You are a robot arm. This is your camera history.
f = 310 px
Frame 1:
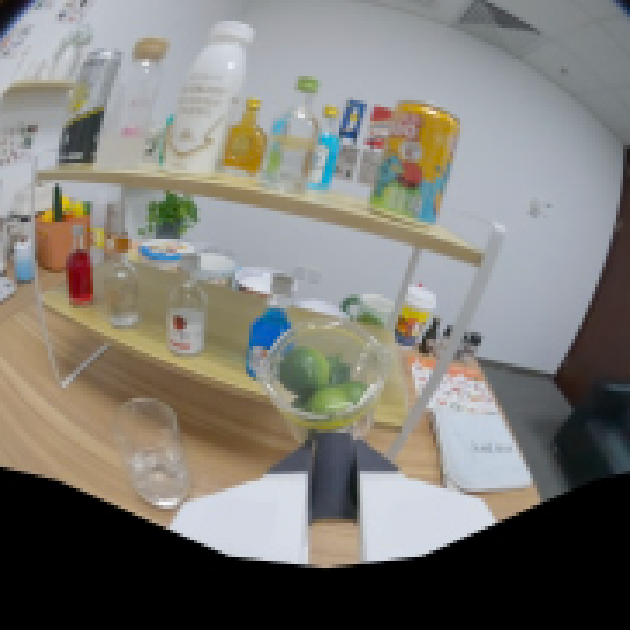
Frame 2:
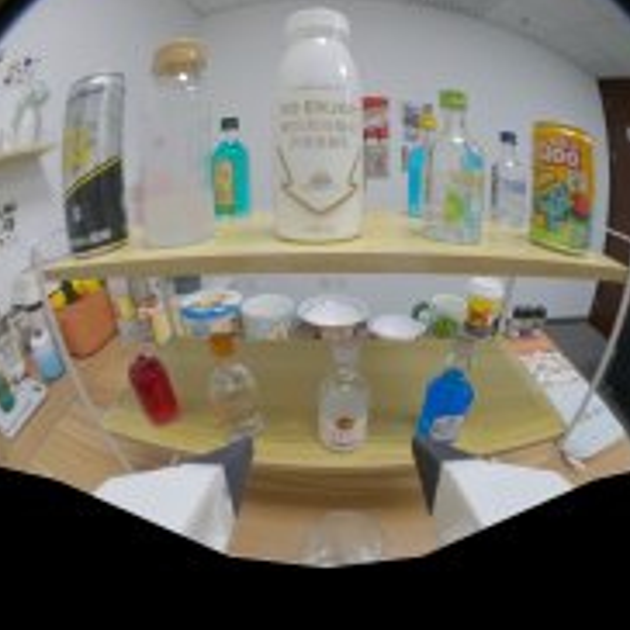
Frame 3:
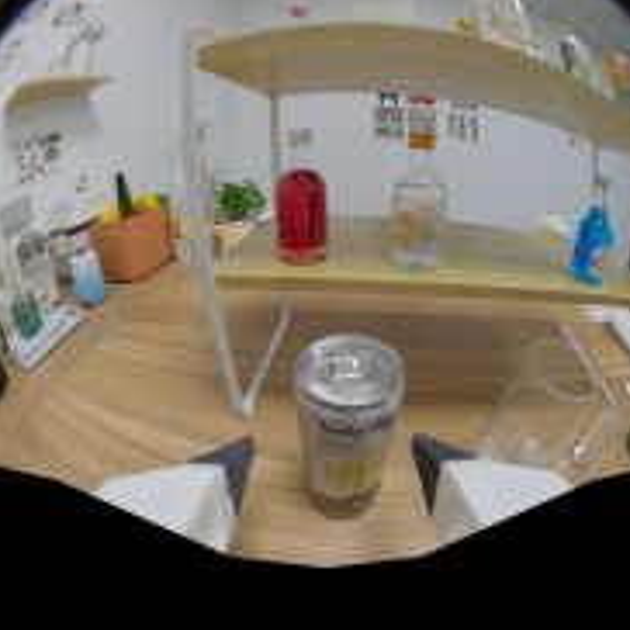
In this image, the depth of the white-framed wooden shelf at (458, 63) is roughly 13.7 centimetres.
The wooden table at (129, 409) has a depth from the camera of 29.3 centimetres.
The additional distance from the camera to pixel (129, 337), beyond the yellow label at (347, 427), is 29.3 centimetres.
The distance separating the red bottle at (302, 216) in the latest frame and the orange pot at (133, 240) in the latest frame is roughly 53.8 centimetres.
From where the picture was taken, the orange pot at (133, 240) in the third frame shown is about 56.4 centimetres away.
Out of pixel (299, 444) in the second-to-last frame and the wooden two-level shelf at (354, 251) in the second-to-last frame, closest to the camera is the wooden two-level shelf at (354, 251) in the second-to-last frame.
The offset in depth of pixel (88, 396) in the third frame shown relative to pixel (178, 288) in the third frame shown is -27.3 centimetres.
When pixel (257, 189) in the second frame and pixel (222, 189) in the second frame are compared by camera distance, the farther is pixel (257, 189) in the second frame.
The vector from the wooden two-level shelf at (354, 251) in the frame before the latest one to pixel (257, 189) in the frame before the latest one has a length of 191.1 centimetres.
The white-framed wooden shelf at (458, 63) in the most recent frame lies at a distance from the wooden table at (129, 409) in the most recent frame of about 45.8 centimetres.
